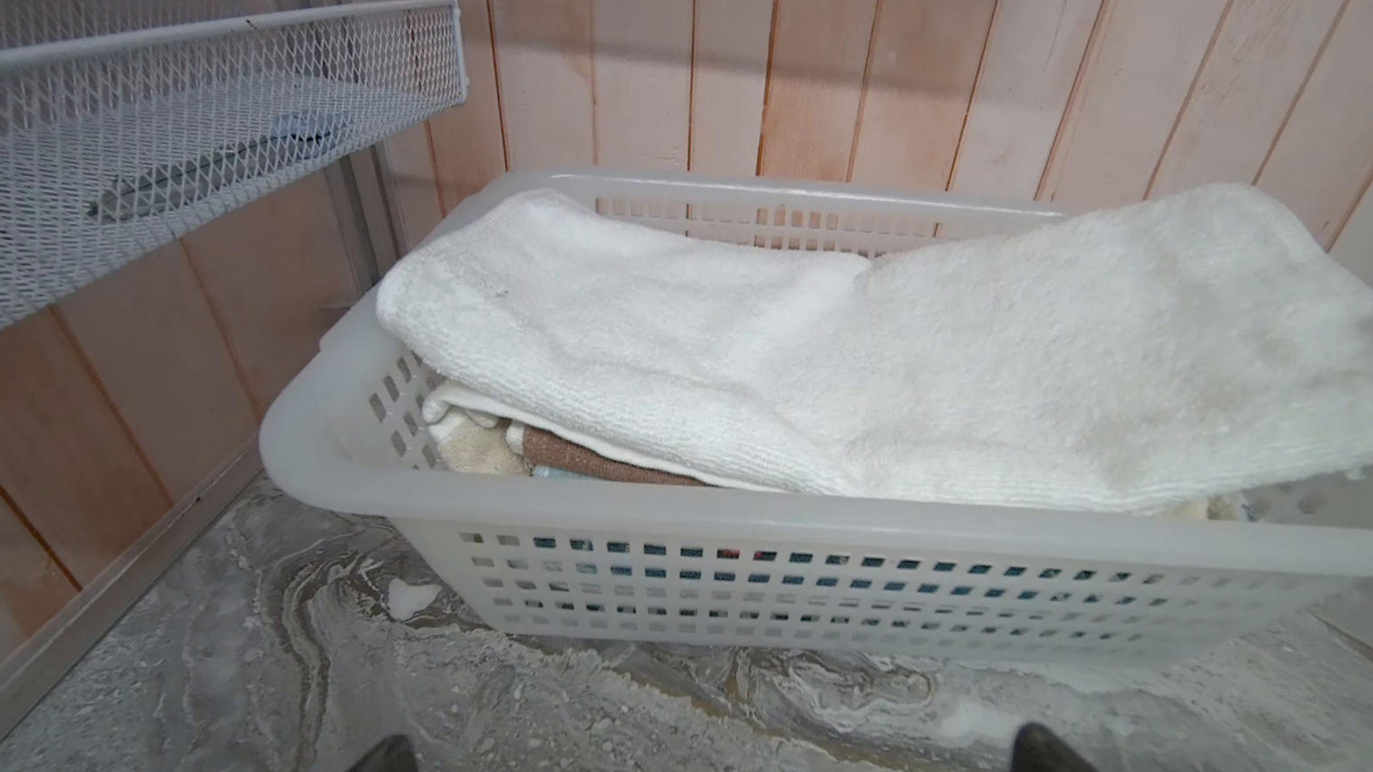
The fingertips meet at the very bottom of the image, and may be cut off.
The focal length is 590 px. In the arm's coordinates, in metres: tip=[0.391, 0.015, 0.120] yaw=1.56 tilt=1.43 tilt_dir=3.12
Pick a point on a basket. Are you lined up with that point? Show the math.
Basket: pixel (598, 559)
Going straight down, the gripper lands: below the image
Error right in the image ~ -0.031 m
Error up in the image ~ 0.076 m
Image right, in the arm's axes = (cos(yaw), sin(yaw)) = (cos(1.56), sin(1.56)) = (0.011, 1.000)
Image up, in the arm's axes = (-sin(yaw), cos(yaw)) = (-1.000, 0.011)
Move = error right * image right + error up * image up = -0.031 * (0.011, 1.000) + 0.076 * (-1.000, 0.011) = (-0.076, -0.030) m
New position = tip + move = (0.391, 0.015) + (-0.076, -0.030) = (0.315, -0.015) m
Distance to move = sqrt((-0.076)**2 + (-0.030)**2) = 0.082 m
Lined up (within 0.02 m)? 0.082 >= 0.02, so no
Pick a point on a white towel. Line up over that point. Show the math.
White towel: pixel (1146, 356)
Going straight down, the gripper lands: below the image
Error right in the image ~ 0.171 m
Error up in the image ~ 0.152 m
Image right, in the arm's axes = (cos(yaw), sin(yaw)) = (cos(1.56), sin(1.56)) = (0.011, 1.000)
Image up, in the arm's axes = (-sin(yaw), cos(yaw)) = (-1.000, 0.011)
Move = error right * image right + error up * image up = 0.171 * (0.011, 1.000) + 0.152 * (-1.000, 0.011) = (-0.150, 0.173) m
New position = tip + move = (0.391, 0.015) + (-0.150, 0.173) = (0.241, 0.188) m
Distance to move = sqrt((-0.150)**2 + 0.173**2) = 0.229 m
Lined up before moving (within 0.02 m)? 0.229 >= 0.02, so no
